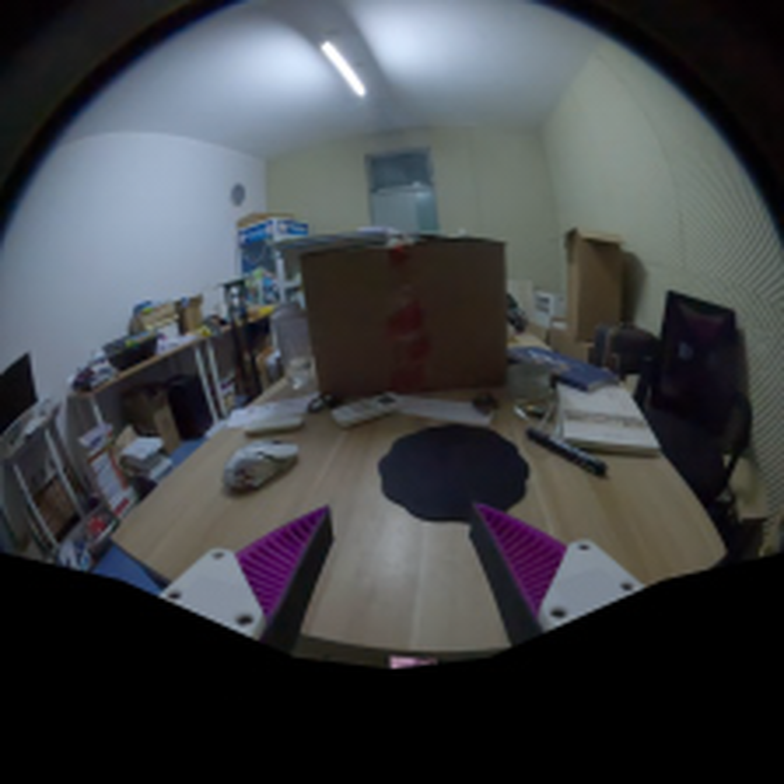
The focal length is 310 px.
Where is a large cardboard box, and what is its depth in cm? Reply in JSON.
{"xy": [428, 313], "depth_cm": 58.9}
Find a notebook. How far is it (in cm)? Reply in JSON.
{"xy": [607, 421], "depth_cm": 41.7}
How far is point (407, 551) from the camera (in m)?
0.272
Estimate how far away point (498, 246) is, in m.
0.543
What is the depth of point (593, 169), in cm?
169.8
